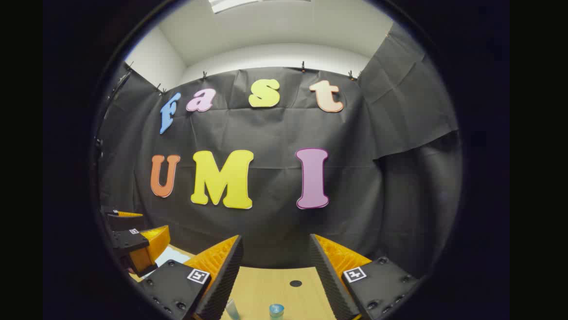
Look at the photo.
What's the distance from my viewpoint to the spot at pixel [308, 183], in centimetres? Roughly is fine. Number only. 81
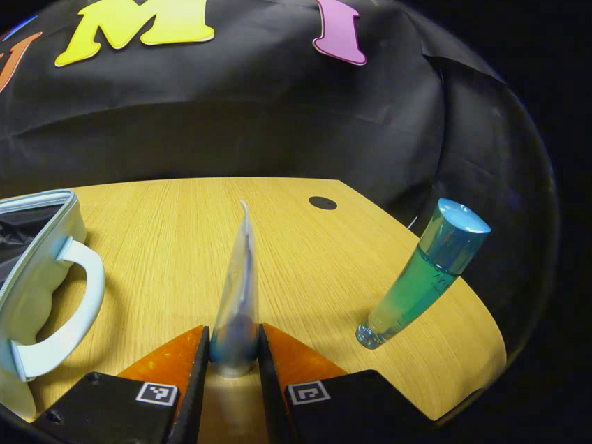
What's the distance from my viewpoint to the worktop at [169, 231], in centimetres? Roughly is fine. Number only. 24
